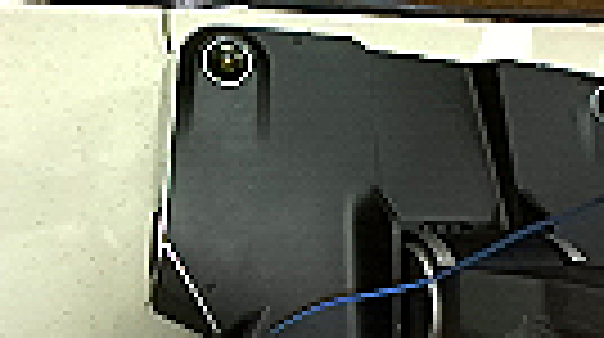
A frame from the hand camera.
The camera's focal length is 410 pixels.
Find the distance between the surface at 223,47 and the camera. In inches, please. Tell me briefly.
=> The camera is separated from the surface at 223,47 by 17.3 in.
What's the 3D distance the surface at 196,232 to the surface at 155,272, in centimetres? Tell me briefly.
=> The surface at 196,232 and the surface at 155,272 are 5.4 cm apart.
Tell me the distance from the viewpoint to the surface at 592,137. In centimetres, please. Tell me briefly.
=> From the lens, the surface at 592,137 is about 55.4 cm away.
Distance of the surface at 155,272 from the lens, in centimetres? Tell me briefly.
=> Looking through the camera, the surface at 155,272 is about 40.9 cm away.
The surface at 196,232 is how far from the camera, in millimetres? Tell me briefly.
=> Measured from the camera, the surface at 196,232 is 409 mm away.
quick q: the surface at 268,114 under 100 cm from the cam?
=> Yes.
